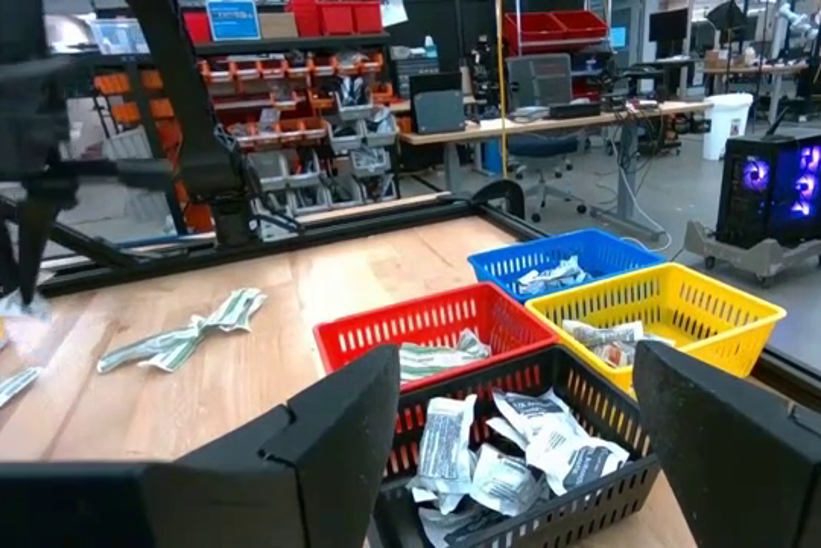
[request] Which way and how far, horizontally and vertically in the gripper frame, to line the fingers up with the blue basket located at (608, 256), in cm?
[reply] 13.3 centimeters right; 10.0 centimeters down
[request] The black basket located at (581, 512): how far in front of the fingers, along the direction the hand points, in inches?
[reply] about 3.5 inches
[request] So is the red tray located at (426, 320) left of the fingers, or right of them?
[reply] left
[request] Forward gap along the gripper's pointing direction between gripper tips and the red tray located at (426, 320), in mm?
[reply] about 275 millimeters
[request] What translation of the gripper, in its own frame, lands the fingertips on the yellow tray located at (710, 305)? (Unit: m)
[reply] 0.183 meters right; 0.102 meters down; 0.265 meters forward
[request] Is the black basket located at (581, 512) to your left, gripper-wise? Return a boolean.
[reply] false
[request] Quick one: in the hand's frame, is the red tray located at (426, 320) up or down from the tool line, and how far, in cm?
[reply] 12.0 centimeters down
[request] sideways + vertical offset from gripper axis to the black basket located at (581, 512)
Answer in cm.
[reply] 4.6 centimeters right; 13.6 centimeters down
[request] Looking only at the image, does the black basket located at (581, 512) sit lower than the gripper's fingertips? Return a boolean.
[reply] true
